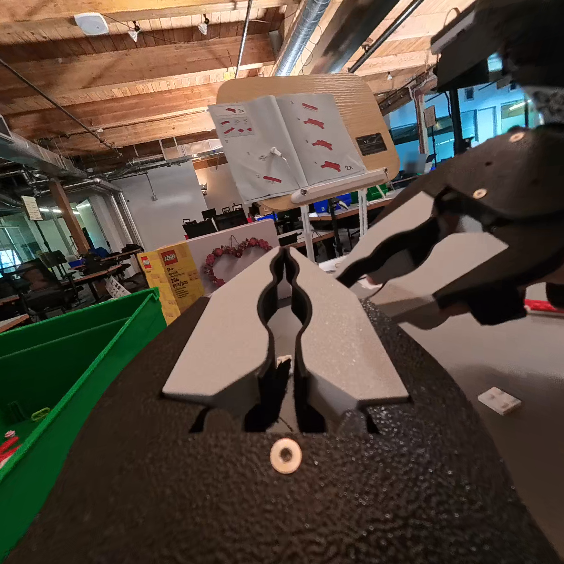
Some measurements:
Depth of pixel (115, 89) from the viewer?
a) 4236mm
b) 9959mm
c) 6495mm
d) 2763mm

a

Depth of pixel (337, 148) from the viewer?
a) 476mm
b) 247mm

a

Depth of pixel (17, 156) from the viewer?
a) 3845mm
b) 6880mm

a

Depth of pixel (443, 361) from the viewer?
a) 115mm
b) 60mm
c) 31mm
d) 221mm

d

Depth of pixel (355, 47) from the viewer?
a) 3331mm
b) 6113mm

a

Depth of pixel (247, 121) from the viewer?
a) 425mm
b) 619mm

a

